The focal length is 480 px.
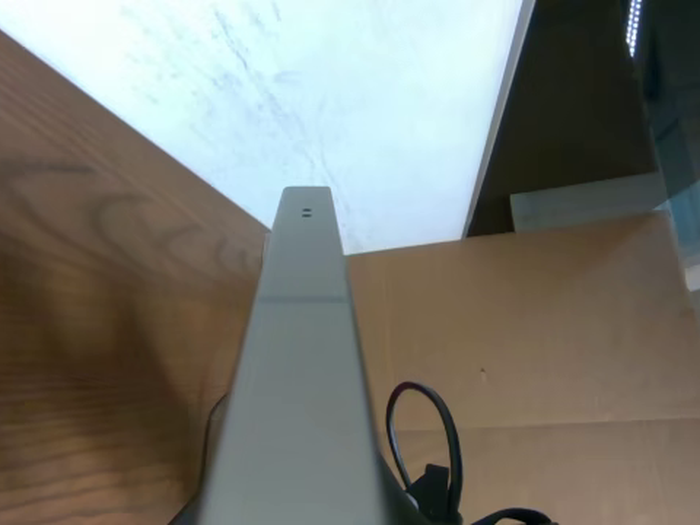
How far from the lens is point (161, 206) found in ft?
1.646

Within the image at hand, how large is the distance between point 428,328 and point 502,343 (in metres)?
0.160

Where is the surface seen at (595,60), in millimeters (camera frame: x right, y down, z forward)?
(392, -325, 794)

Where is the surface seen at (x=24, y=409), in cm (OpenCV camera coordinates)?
(-21.4, 9.6, 29.1)

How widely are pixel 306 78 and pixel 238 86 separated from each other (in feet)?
0.205

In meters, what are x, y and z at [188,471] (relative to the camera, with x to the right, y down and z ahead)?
(-0.170, 0.221, 0.484)

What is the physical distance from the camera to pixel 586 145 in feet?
3.339

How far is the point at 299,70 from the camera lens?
0.409 metres

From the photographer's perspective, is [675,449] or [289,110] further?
[675,449]

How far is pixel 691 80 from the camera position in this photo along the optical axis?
316.4cm

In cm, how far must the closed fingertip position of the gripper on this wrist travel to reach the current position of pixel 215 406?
51.7

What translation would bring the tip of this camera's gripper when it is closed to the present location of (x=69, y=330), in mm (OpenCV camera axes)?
(-203, 17, 245)

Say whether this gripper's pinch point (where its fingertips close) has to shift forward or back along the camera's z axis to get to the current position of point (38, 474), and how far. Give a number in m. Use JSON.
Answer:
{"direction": "forward", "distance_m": 0.200}

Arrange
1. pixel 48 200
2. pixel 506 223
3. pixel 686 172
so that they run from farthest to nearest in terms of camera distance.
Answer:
1. pixel 686 172
2. pixel 506 223
3. pixel 48 200

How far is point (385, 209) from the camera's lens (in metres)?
0.848

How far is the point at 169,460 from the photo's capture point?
0.452 meters

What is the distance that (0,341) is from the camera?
28.0cm

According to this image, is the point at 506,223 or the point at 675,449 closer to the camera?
the point at 675,449

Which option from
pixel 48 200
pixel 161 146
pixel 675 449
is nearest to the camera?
pixel 48 200

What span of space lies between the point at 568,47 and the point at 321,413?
840mm

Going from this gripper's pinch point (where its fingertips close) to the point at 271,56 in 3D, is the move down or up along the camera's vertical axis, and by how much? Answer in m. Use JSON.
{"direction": "up", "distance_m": 0.204}

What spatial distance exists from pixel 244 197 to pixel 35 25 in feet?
1.332

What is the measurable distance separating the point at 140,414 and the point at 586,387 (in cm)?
89.5

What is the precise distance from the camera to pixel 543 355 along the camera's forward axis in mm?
1031

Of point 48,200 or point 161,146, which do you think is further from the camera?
point 161,146

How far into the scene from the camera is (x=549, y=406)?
1009 millimetres

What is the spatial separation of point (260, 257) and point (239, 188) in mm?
180
